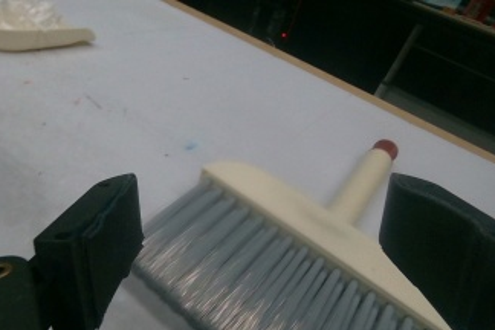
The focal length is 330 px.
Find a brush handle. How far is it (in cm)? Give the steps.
Position in the image: (372, 171)
Edge pixels: (353, 173), (377, 189)
Apparent size = √((377 − 353)² + (189 − 173)²) = 29 px
Physical size ≈ 2.0 cm
Distance from the camera = focal length × physical size ÷ apparent size = 330 × 2.0 ÷ 29 = 22.8 cm
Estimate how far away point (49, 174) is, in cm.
19.0
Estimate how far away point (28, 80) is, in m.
0.259
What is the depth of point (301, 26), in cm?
186.8
